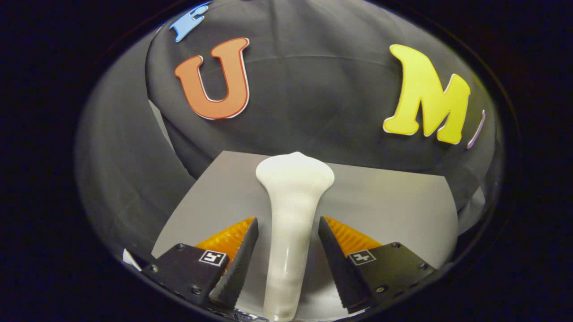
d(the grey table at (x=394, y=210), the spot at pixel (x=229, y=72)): 48.5 cm
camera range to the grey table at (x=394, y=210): 14.1 cm
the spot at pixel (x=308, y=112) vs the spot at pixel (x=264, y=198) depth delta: 17.6 cm
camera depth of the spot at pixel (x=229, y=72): 28.6 cm
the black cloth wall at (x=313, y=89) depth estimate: 30.0 cm
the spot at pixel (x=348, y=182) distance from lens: 18.7 cm
